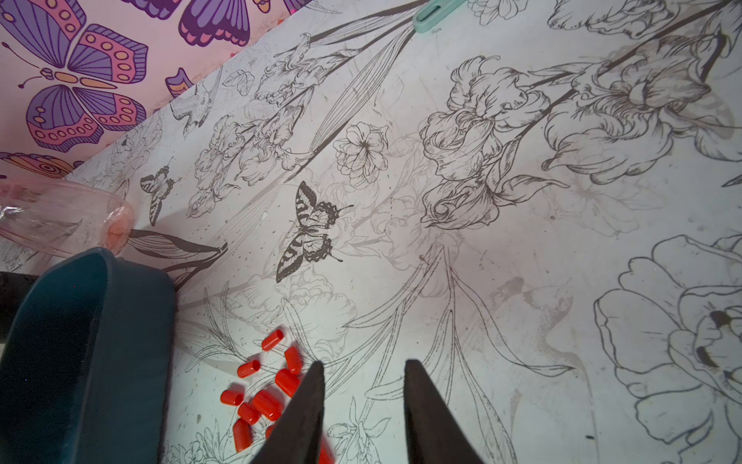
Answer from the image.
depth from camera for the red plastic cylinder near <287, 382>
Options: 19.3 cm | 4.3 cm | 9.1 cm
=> 19.3 cm
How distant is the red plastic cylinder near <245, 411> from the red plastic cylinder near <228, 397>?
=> 2.0 cm
